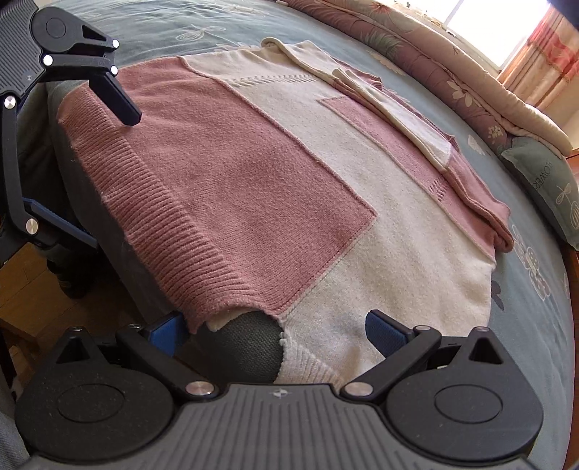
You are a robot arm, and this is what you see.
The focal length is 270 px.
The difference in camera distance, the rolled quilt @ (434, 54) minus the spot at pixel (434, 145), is 34.2 centimeters.
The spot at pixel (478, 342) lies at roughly 7.2 centimeters from the camera.
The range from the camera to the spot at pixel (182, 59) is 24.9 centimeters.
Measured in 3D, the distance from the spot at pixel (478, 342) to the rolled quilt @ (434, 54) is 106.4 centimeters.
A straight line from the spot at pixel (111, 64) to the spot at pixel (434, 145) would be 39.2 centimeters long.
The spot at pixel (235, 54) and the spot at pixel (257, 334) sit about 35.8 centimeters from each other.
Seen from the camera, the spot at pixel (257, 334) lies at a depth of 13.5 centimeters.
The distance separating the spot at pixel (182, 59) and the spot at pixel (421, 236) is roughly 32.6 centimeters.
